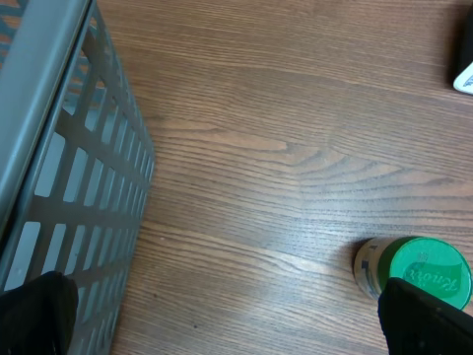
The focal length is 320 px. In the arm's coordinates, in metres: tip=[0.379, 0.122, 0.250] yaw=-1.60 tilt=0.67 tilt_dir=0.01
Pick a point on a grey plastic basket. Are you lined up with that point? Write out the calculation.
Grey plastic basket: pixel (24, 111)
Going straight down, the gripper lands at: (230, 259)
Error right in the image ≈ -0.054 m
Error up in the image ≈ 0.049 m
Image right, in the arm's axes = (cos(yaw), sin(yaw)) = (cos(-1.60), sin(-1.60)) = (-0.029, -1.000)
Image up, in the arm's axes = (-sin(yaw), cos(yaw)) = (1.000, -0.029)
Move = error right · image right + error up · image up = -0.054 · (-0.029, -1.000) + 0.049 · (1.000, -0.029) = (0.051, 0.053) m
Goal = tip + move = (0.379, 0.122) + (0.051, 0.053) = (0.430, 0.175) m
Length of the move = √(0.051² + 0.053²) = 0.074 m
Lined up (within 0.02 m)? 0.074 ≥ 0.02, so no
